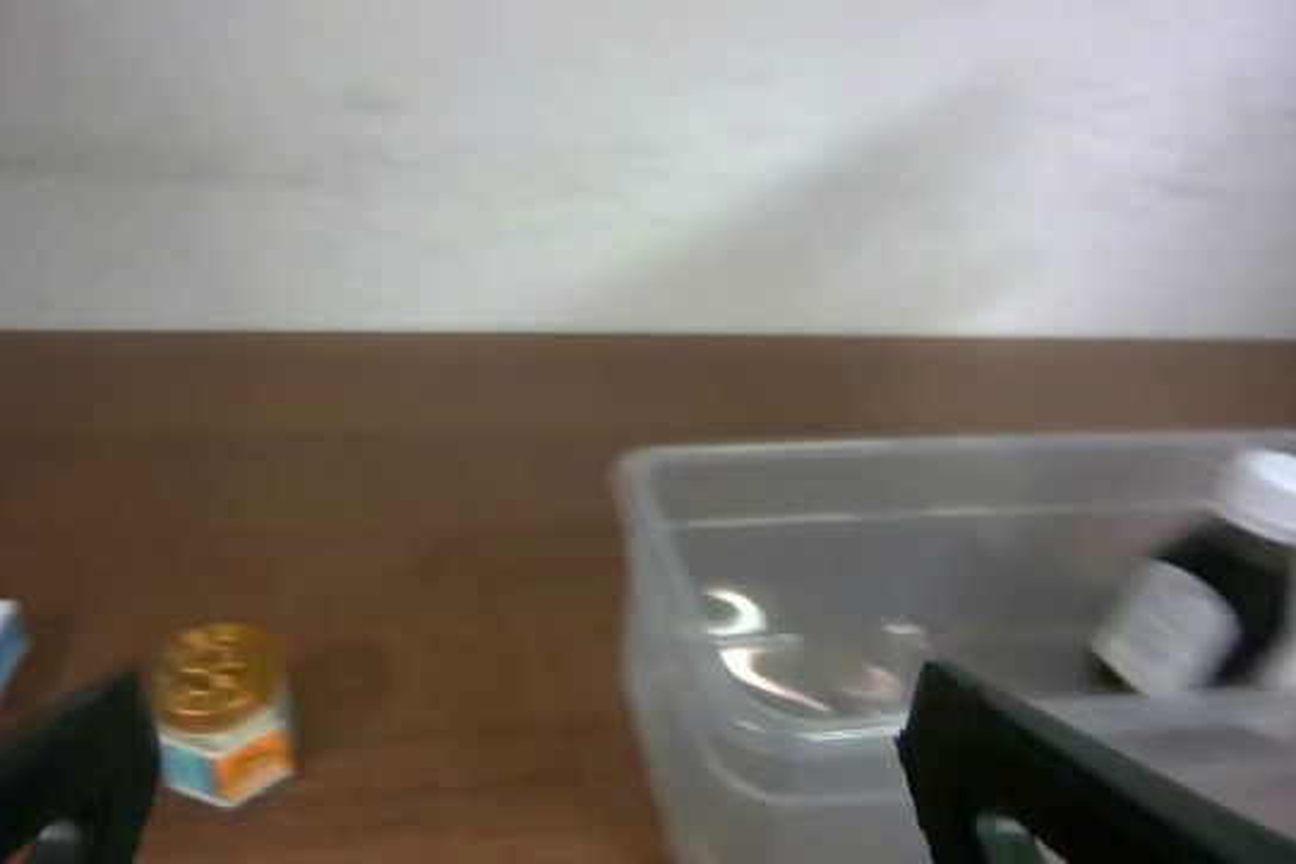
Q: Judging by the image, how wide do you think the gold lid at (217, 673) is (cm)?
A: 3.8 centimeters, roughly.
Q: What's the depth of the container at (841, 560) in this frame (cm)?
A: Around 32.8 centimeters.
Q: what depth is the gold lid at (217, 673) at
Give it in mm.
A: It's 252 millimeters away.
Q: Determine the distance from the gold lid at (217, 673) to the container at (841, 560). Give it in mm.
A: Approximately 245 millimeters.
